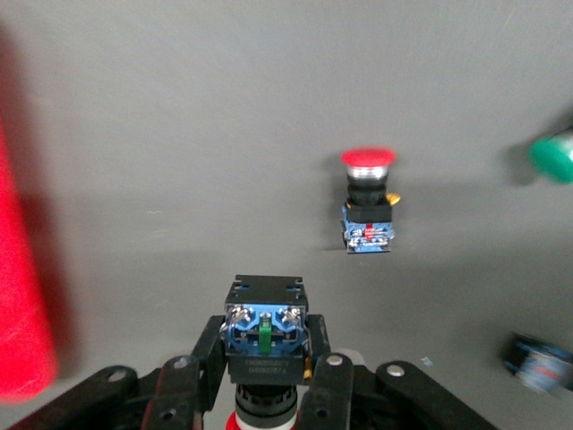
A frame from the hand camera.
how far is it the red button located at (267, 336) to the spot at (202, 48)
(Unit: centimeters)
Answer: Around 20.7 centimeters
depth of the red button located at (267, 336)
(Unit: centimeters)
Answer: Around 14.2 centimeters
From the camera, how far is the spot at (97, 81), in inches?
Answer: Around 10.1 inches
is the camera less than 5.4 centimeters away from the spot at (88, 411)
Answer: No
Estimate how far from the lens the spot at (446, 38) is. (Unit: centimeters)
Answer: Around 24.0 centimeters
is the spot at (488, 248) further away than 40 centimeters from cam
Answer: No
